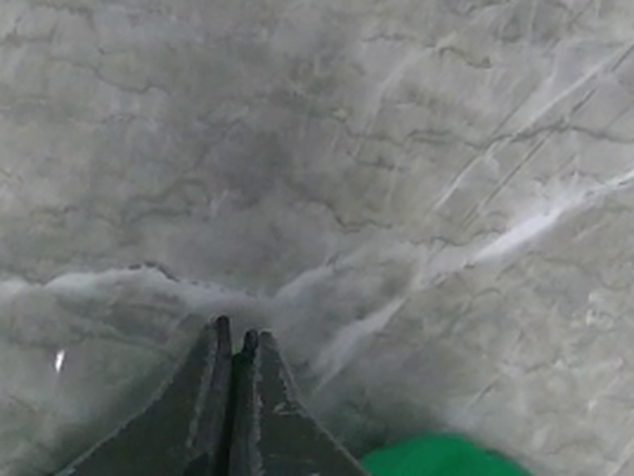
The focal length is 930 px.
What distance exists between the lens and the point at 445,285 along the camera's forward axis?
184 millimetres

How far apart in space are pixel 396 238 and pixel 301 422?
8.1cm

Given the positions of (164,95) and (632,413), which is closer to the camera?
(164,95)

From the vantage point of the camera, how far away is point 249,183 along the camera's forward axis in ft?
0.550

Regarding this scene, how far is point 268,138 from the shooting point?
0.547 feet

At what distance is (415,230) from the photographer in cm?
17.9

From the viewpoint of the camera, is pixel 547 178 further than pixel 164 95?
Yes

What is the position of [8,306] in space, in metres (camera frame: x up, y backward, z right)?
(-0.012, -0.160, -0.054)

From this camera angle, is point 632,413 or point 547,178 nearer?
point 547,178

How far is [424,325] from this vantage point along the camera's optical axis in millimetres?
185

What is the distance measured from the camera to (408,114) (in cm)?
17.3

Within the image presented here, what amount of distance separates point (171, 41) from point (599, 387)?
0.116 meters

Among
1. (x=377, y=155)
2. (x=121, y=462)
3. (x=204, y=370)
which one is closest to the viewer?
(x=121, y=462)

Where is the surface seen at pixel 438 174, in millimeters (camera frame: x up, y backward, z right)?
(12, -178, 23)

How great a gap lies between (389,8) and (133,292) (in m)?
0.069

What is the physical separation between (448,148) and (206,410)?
88 mm

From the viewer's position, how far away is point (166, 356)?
6.74 inches

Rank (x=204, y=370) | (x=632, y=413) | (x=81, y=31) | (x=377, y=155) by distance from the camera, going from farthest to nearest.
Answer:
(x=632, y=413) → (x=377, y=155) → (x=81, y=31) → (x=204, y=370)

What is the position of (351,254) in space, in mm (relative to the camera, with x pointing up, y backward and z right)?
(-3, -177, 6)

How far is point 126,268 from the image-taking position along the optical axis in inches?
6.50

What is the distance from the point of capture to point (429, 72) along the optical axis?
0.172 meters

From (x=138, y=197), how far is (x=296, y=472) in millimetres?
85
